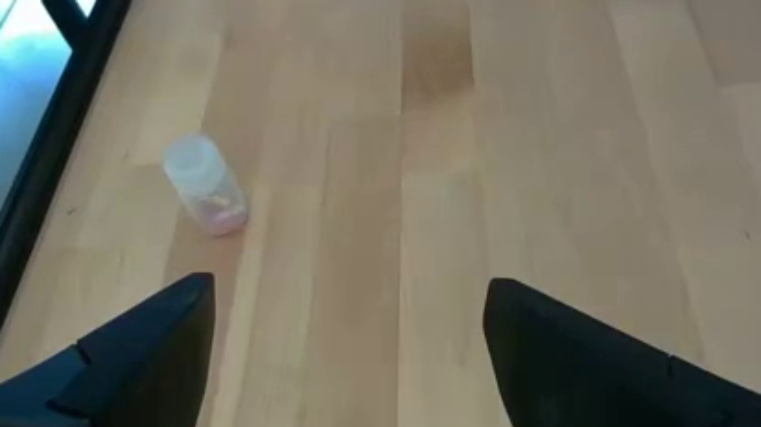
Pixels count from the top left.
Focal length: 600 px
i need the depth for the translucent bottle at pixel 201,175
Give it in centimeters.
32.8 cm.
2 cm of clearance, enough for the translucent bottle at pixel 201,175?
No.
